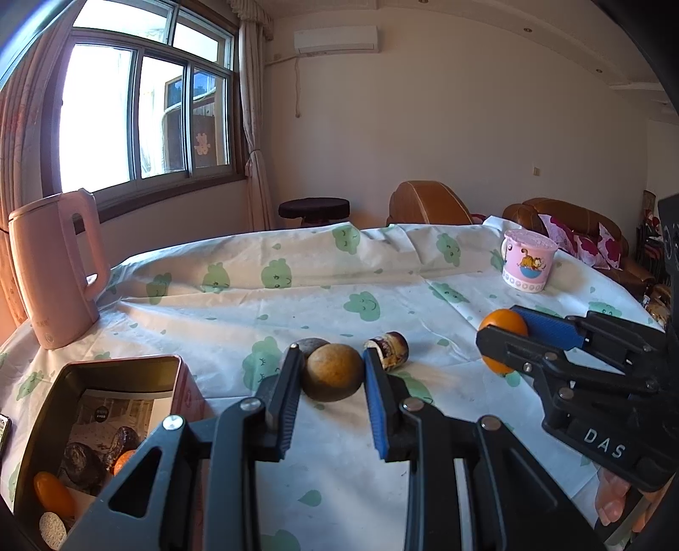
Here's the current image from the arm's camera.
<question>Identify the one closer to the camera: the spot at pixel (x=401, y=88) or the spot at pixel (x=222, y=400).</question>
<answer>spot at pixel (x=222, y=400)</answer>
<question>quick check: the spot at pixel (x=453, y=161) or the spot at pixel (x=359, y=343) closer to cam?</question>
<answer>spot at pixel (x=359, y=343)</answer>
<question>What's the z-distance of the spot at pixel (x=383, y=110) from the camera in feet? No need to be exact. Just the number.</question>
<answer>6</answer>
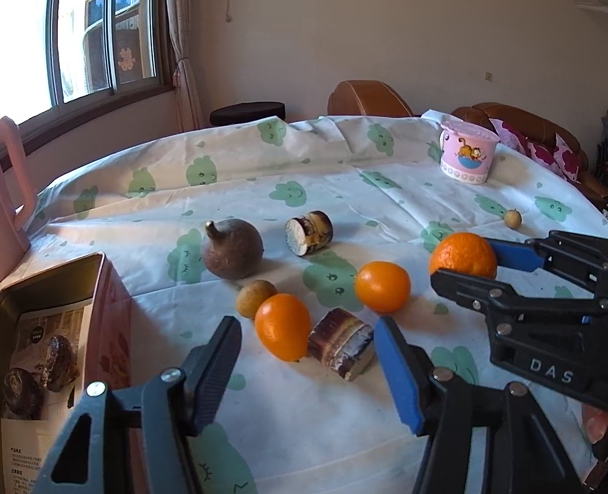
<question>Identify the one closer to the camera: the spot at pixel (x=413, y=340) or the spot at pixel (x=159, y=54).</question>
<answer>spot at pixel (x=413, y=340)</answer>
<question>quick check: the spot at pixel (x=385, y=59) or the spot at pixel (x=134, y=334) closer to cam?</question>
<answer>spot at pixel (x=134, y=334)</answer>
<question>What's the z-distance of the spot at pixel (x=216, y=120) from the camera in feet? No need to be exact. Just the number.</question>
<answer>6</answer>
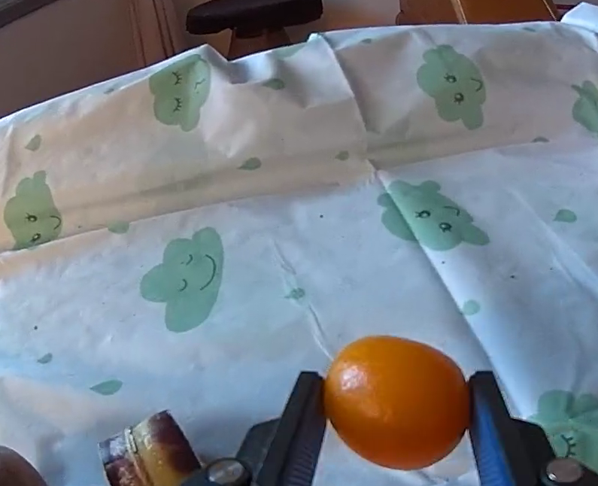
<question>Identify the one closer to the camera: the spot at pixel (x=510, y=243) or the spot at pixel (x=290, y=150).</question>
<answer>spot at pixel (x=510, y=243)</answer>
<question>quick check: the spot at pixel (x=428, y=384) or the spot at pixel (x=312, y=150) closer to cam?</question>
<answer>spot at pixel (x=428, y=384)</answer>
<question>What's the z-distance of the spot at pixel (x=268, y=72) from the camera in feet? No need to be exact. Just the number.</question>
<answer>1</answer>
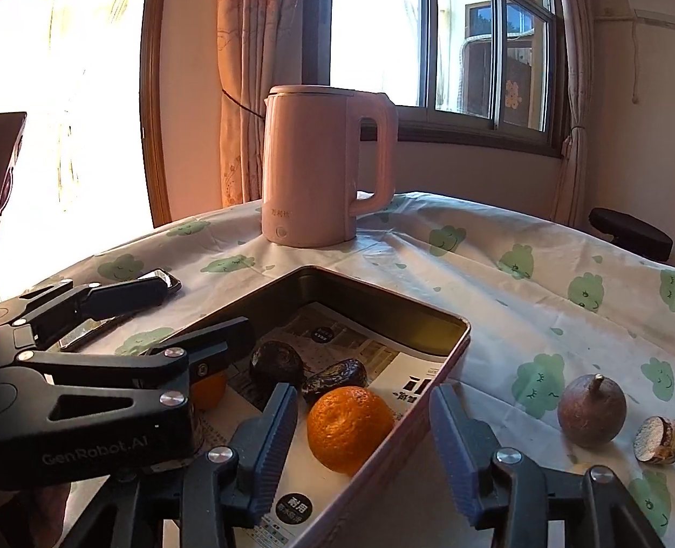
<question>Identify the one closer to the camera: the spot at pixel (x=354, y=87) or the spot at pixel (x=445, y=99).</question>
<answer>spot at pixel (x=354, y=87)</answer>
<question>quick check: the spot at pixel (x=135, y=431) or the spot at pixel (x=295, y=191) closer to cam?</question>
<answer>spot at pixel (x=135, y=431)</answer>
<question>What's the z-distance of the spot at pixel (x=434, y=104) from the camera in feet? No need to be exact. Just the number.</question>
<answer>4</answer>
